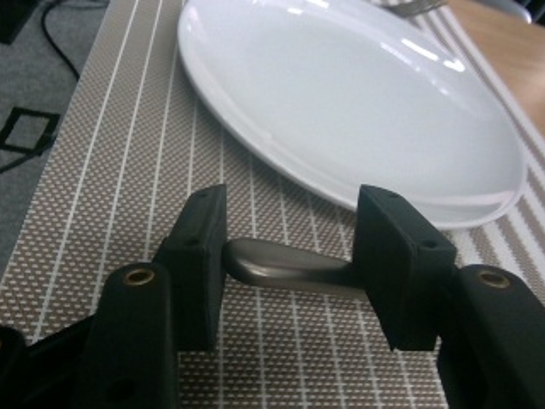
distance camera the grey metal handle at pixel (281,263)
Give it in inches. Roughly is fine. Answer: The camera is 4 in from the grey metal handle at pixel (281,263).
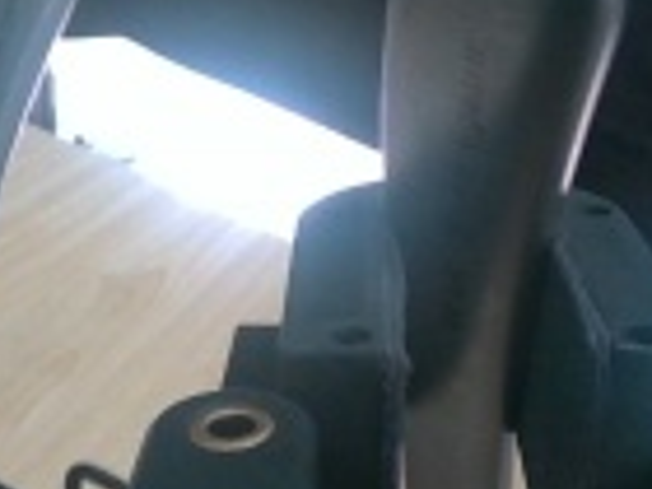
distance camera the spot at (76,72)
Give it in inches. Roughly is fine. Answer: The camera is 67 in from the spot at (76,72).
